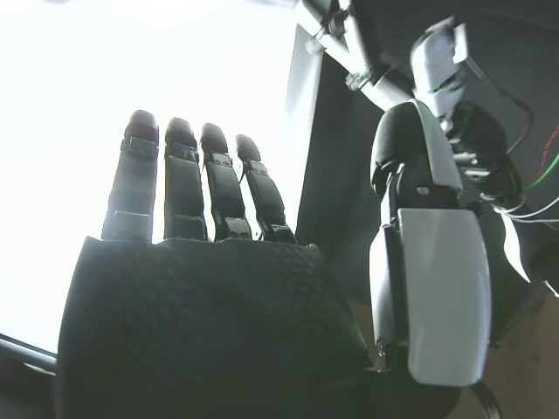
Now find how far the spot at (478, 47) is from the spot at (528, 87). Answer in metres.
0.182 meters
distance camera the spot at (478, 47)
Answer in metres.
0.706 meters
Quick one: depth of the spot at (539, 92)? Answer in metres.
0.743 meters
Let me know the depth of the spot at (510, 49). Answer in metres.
0.711 meters
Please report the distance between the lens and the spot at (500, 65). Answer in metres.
0.725 meters
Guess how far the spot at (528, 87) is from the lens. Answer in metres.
0.739 meters
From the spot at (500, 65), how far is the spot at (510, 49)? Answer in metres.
0.043 meters
